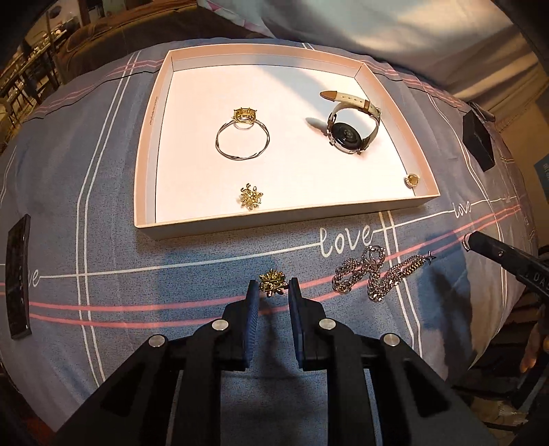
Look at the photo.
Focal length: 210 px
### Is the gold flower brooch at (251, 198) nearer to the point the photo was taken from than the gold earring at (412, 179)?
Yes.

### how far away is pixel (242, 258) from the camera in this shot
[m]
0.158 meters.

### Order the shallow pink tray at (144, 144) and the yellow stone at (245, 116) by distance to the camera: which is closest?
The shallow pink tray.

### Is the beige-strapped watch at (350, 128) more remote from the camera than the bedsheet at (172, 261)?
Yes.

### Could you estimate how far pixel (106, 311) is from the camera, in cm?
12.4 centimeters.

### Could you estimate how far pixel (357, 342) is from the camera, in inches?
2.5 inches.

